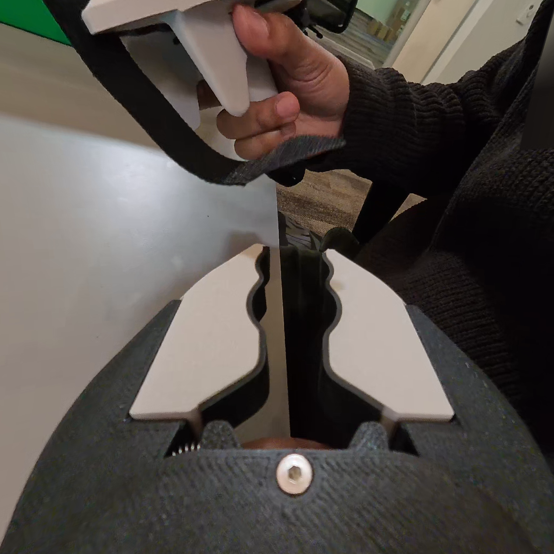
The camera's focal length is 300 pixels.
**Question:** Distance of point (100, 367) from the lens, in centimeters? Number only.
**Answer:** 16.5

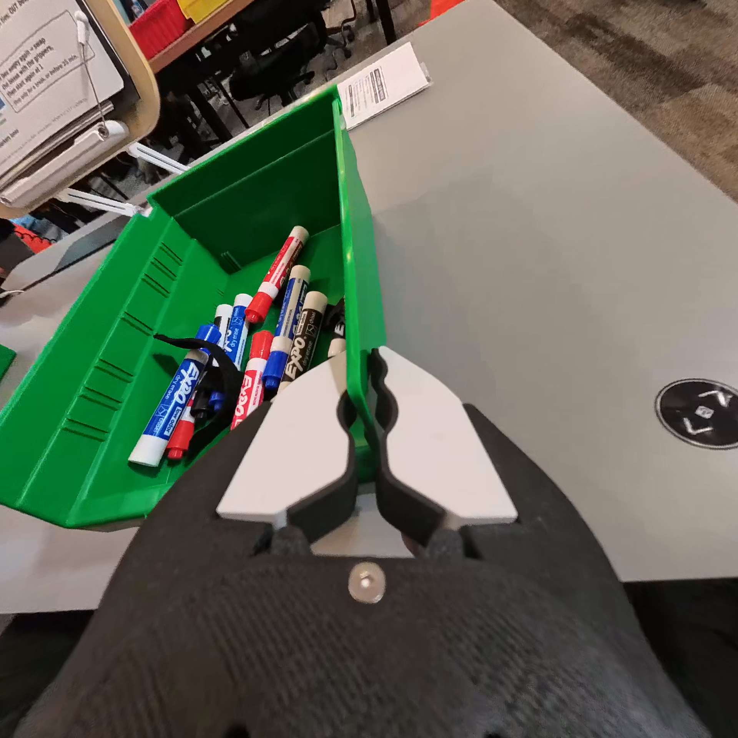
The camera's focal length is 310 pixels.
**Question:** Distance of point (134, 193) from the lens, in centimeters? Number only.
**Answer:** 291.3

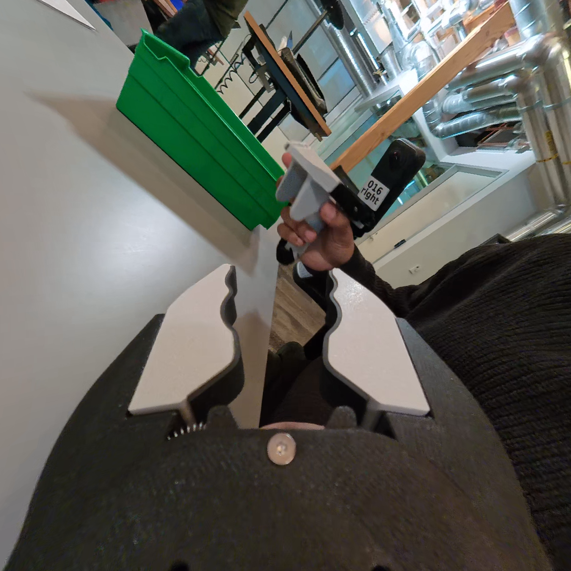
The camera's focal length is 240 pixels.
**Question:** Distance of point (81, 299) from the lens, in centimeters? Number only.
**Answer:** 15.7

